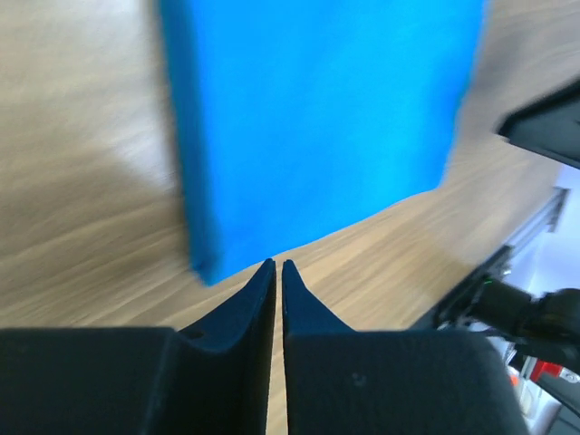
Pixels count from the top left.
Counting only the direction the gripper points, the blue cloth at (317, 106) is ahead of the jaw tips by seventy millimetres.
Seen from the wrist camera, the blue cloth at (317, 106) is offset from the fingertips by eighteen millimetres to the right.
